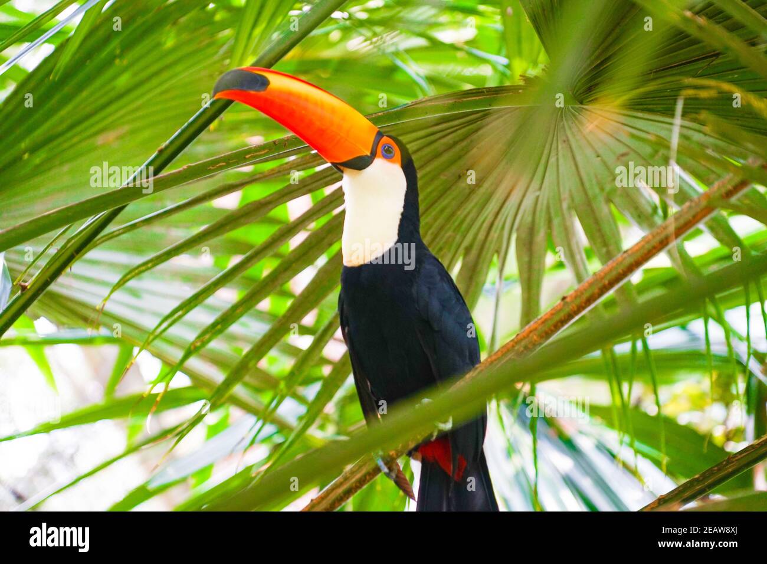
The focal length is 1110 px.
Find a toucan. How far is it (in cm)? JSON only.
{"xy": [385, 282], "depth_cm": 119.2}
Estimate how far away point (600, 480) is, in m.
1.243
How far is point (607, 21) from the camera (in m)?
1.003
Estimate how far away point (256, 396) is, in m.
1.394
